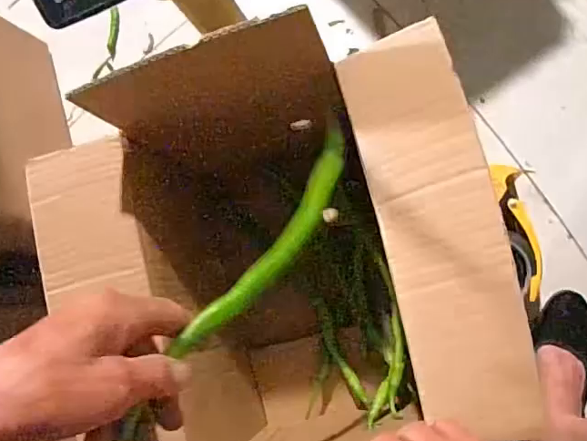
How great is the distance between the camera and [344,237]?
1.888 ft

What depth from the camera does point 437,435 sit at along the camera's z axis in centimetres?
29.9

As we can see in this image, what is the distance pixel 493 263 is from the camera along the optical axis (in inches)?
13.08

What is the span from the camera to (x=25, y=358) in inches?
8.57

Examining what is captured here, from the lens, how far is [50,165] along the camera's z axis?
433 millimetres

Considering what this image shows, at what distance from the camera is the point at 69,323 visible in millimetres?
237

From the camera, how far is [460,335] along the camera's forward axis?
338 mm

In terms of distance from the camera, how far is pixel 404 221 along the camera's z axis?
1.212ft

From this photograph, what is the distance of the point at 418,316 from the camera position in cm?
36.0
